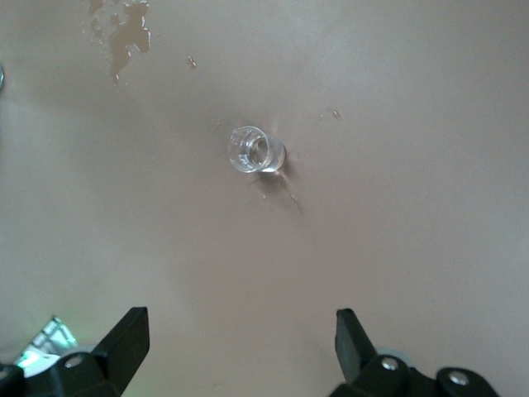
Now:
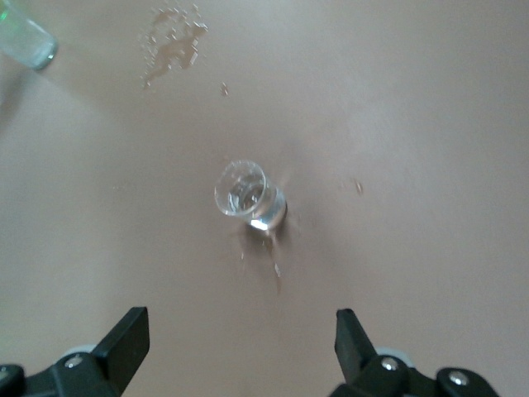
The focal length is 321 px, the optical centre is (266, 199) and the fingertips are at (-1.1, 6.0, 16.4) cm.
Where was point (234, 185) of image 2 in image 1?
[241, 148]
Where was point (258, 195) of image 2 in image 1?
[261, 148]
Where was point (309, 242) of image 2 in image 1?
[312, 169]
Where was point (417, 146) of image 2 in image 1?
[372, 66]
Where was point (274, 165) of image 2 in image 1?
[263, 117]
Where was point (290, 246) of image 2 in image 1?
[298, 176]
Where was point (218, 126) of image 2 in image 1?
[201, 98]
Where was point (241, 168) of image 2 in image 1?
[241, 132]
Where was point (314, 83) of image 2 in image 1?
[270, 33]
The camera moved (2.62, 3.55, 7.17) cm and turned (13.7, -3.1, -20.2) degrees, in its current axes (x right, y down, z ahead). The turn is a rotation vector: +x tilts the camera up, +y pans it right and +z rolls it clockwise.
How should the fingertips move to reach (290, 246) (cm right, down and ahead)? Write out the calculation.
Match in image 1: (298, 176)
Lens distortion: small
Corrected for the turn = (298, 176) rotated by (-13.7, 3.1, 20.2) degrees = (308, 268)
Parallax in y = 268 - 246 = 22 px
Pixels from centre = 268 - 199 = 69 px
Depth = (focal length * move down - pixels from centre * move ahead) / parallax = (321 * 3.55 - 69 * 7.17) / 22 = (1139.55 - 494.73) / 22 = 644.82 / 22 = 29.3 cm
Right of the camera = (x - centre x) * depth / focal length = (290 - 266) * 29.3 / 321 = 2.2 cm
Down from the camera = (y - centre y) * depth / focal length = (246 - 199) * 29.3 / 321 = 4.3 cm
Offset = (right, down, depth) - fingertips = (2.2, 4.3, 29.3) - (-1.1, 6.0, 16.4) = (3.3, -1.7, 12.9) cm
Between the fingers? no
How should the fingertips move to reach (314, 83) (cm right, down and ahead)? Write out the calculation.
Match in image 1: (270, 33)
Lens distortion: small
Corrected for the turn = (270, 33) rotated by (-13.7, 3.1, 20.2) degrees = (326, 132)
Parallax in y = 132 - 83 = 49 px
Pixels from centre = 132 - 199 = -67 px
Depth = (focal length * move down - pixels from centre * move ahead) / parallax = (321 * 3.55 - (-67) * 7.17) / 49 = (1139.55 - (-480.39)) / 49 = 1619.94 / 49 = 33.1 cm
Right of the camera = (x - centre x) * depth / focal length = (314 - 266) * 33.1 / 321 = 4.9 cm
Down from the camera = (y - centre y) * depth / focal length = (83 - 199) * 33.1 / 321 = -12.0 cm
Offset = (right, down, depth) - fingertips = (4.9, -12.0, 33.1) - (-1.1, 6.0, 16.4) = (6.0, -18.0, 16.7) cm
Between the fingers? no
